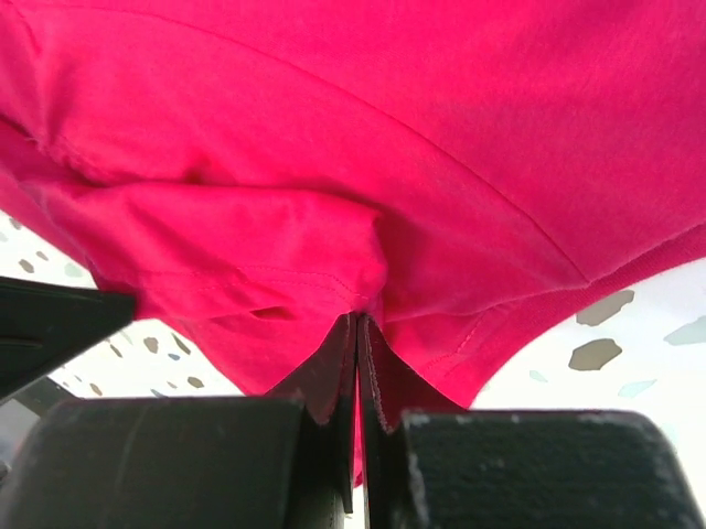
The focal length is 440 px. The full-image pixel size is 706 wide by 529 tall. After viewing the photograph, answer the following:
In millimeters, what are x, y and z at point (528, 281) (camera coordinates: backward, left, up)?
(-137, -53, -3)

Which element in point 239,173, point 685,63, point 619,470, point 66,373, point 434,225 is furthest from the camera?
point 66,373

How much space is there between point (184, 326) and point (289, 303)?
84 millimetres

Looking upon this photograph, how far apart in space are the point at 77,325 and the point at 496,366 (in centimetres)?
17.3

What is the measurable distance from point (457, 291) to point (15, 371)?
0.169 m

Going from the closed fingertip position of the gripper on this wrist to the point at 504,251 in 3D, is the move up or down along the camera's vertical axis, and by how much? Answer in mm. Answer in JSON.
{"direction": "up", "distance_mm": 24}

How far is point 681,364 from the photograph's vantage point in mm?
146

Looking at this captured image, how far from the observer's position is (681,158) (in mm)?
102

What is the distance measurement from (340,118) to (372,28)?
27 millimetres

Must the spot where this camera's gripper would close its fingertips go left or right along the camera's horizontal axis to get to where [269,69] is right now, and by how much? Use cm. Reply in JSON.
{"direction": "left", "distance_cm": 2.7}

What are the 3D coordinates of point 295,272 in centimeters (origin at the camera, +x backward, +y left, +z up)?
(-17.0, 2.6, -0.1)

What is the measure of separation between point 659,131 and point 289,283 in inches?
5.10

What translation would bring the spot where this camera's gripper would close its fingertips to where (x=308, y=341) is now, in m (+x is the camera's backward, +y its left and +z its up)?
(-0.052, 0.023, -0.014)

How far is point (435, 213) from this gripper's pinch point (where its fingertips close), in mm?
45

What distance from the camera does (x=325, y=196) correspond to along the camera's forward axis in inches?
5.89

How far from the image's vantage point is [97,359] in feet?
1.149

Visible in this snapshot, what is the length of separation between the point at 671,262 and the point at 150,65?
179mm

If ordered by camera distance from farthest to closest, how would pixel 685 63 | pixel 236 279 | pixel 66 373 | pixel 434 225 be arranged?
pixel 66 373 > pixel 236 279 > pixel 434 225 > pixel 685 63

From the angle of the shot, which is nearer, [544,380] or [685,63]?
[685,63]

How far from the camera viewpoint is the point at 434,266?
0.152m

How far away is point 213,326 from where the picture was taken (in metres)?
0.216

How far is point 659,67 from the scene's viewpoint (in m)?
0.096

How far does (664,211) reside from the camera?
0.356 feet

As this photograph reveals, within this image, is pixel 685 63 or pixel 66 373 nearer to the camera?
pixel 685 63

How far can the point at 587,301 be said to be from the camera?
143 mm

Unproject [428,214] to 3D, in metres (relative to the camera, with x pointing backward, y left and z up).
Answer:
(-0.140, -0.021, 0.018)

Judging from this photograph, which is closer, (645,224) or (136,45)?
(645,224)
